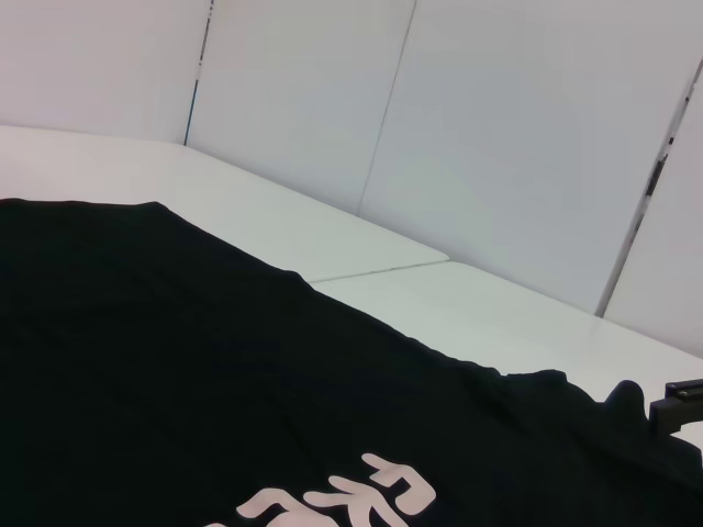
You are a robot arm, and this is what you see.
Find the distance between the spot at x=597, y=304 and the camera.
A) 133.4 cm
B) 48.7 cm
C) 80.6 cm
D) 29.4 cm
C
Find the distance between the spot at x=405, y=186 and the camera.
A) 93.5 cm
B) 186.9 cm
A
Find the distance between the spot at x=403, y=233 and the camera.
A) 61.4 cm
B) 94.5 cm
B
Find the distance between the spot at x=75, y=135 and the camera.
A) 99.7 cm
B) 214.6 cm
A
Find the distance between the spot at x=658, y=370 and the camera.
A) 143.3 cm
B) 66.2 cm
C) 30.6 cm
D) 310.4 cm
B
